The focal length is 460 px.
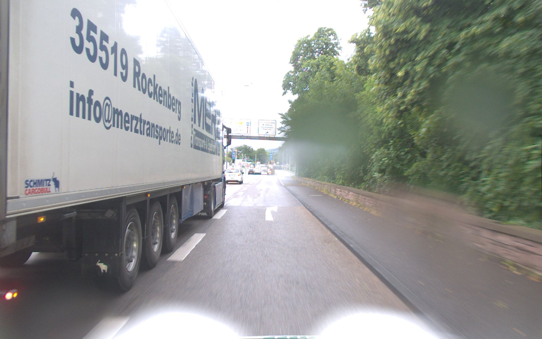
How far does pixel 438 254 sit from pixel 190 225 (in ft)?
21.4

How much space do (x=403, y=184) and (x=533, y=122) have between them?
9.27 meters

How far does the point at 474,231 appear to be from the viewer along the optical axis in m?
8.19

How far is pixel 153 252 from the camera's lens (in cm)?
714

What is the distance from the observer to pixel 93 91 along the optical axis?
13.4ft

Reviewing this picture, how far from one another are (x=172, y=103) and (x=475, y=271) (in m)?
5.22

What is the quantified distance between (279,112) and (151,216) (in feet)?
160

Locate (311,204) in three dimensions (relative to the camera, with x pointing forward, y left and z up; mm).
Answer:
(18121, -1444, -1429)

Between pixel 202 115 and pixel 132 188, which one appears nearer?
pixel 132 188

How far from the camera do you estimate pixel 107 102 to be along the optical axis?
4466mm

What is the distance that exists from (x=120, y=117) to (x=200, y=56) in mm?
5938

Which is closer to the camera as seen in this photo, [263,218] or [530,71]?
[530,71]

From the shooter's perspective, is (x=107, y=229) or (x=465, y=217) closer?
(x=107, y=229)

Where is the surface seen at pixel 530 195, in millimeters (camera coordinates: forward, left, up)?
(7764, -4349, -468)

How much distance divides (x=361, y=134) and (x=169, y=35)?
14102 mm

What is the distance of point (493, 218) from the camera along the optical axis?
812 centimetres

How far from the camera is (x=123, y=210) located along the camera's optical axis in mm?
5593

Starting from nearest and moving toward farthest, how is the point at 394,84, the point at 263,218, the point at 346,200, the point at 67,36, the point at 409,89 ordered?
the point at 67,36 < the point at 409,89 < the point at 394,84 < the point at 263,218 < the point at 346,200

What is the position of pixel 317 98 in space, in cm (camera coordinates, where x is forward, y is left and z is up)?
(2688, -249, 385)

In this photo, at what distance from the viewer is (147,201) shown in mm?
6788

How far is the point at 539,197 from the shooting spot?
773 cm

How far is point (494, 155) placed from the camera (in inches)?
314

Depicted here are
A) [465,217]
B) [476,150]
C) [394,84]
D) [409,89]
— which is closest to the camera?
[465,217]
